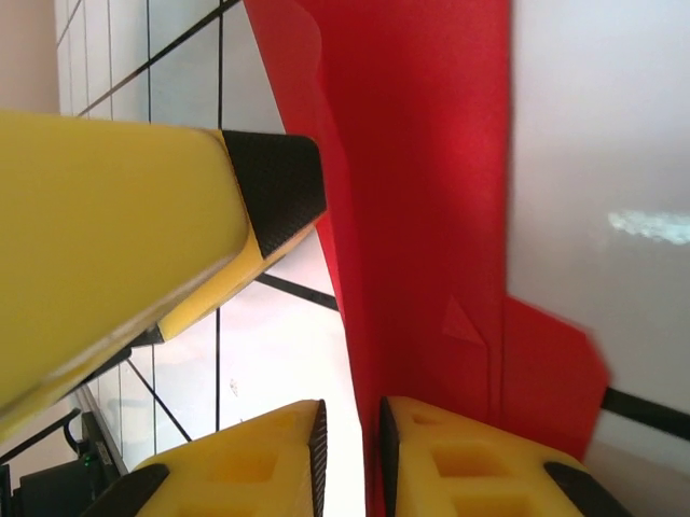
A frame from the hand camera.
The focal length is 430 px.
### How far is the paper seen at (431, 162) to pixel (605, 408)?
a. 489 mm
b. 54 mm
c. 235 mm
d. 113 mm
b.

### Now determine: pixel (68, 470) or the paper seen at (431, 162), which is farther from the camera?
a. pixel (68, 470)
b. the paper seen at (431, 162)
a.

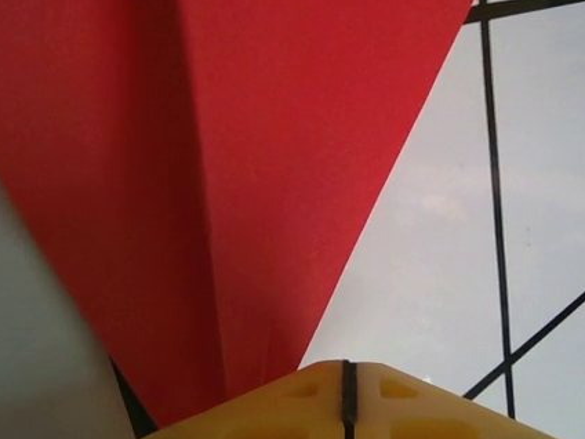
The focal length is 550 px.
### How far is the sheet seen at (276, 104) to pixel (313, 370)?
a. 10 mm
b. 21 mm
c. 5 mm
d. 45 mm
d.

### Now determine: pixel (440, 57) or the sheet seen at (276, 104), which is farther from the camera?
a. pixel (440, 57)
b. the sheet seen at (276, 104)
a.

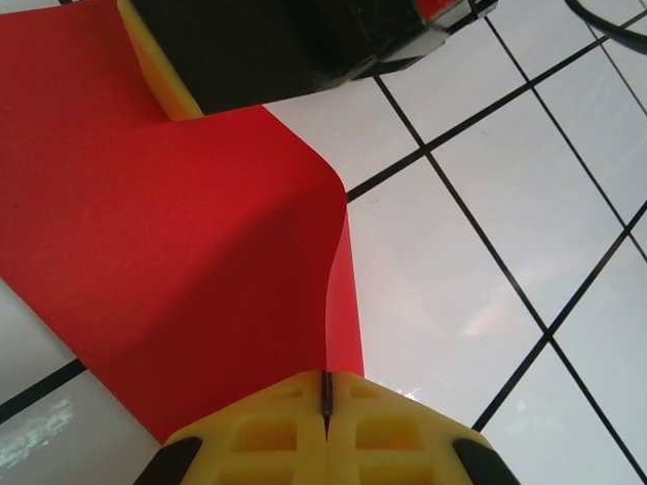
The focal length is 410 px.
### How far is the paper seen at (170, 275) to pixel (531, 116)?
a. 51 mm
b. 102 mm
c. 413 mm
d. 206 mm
d.

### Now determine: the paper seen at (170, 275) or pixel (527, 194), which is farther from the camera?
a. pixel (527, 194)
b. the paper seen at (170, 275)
a.

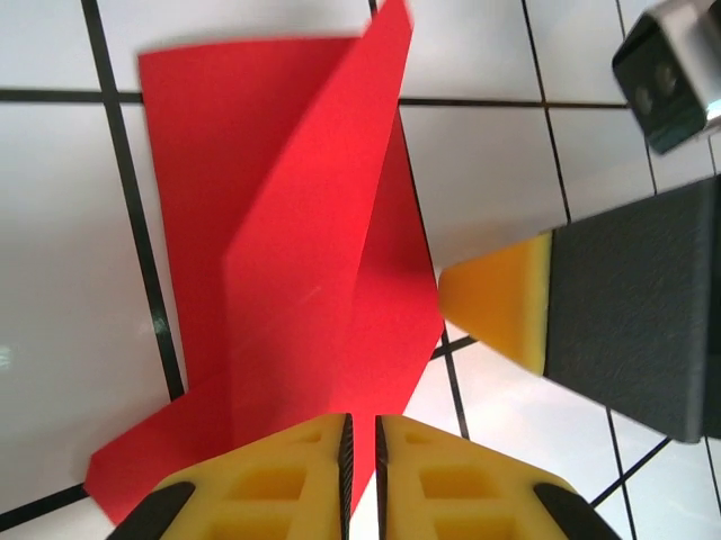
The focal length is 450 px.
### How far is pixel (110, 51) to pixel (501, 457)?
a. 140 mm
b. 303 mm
a.

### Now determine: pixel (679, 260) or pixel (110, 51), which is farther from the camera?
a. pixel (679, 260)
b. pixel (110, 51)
b.

